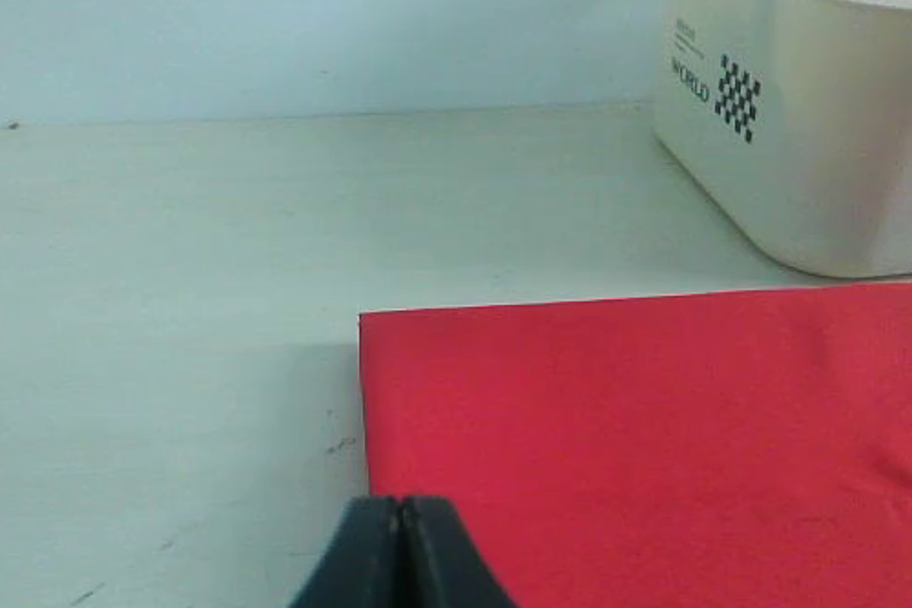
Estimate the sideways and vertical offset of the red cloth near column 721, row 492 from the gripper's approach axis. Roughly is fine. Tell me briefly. Go 12 cm to the right and 11 cm down.
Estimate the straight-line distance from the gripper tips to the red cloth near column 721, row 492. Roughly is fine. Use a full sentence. The gap between the jaw tips and the red cloth is about 25 cm.
